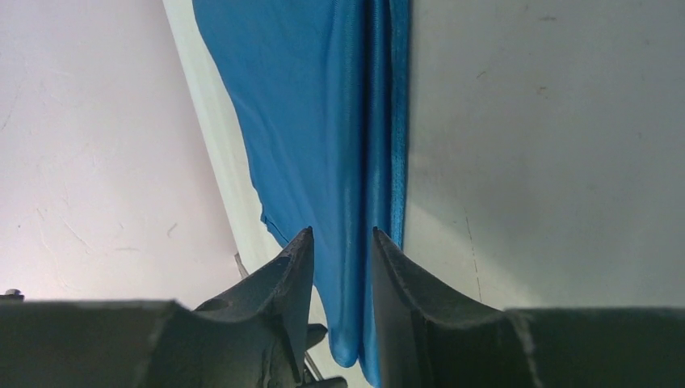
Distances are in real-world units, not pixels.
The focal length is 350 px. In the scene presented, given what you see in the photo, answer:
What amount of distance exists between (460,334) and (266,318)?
0.034 meters

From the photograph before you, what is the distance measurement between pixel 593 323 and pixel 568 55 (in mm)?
74

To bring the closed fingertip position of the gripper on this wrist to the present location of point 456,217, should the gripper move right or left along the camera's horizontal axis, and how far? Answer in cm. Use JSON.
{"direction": "right", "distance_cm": 4.4}

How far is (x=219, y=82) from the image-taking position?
0.418m

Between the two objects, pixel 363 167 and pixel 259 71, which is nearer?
pixel 363 167

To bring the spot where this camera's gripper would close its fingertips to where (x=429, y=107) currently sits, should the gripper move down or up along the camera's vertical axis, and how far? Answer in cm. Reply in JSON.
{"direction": "up", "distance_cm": 4.9}

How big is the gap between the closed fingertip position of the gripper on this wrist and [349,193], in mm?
29

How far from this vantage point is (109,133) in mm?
667

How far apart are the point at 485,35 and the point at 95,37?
747mm

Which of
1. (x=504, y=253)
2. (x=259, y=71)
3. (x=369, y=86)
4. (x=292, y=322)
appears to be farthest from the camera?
(x=259, y=71)

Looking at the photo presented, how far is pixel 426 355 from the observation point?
0.051 metres

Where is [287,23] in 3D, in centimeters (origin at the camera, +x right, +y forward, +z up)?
(-3.1, 18.4, 9.1)

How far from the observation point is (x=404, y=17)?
122 millimetres

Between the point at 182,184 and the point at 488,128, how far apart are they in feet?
2.528

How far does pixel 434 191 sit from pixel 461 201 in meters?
0.014

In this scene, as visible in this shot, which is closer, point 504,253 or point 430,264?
point 504,253

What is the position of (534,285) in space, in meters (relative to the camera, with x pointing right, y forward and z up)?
(0.061, 0.112, -0.030)

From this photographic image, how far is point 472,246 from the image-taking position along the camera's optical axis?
13.0cm

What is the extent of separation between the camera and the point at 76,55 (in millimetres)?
610

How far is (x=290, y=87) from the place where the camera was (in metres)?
0.212

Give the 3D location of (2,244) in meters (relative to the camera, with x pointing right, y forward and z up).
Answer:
(-0.629, 0.633, -0.092)

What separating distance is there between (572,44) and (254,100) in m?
0.239

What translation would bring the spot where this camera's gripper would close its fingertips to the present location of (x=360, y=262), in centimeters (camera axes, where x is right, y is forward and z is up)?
(1.0, 4.6, -2.1)

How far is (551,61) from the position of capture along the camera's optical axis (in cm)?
8.6

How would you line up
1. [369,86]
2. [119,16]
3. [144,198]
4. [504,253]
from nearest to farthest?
[504,253], [369,86], [119,16], [144,198]

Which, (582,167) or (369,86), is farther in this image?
(369,86)

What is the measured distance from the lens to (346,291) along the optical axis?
20.8cm
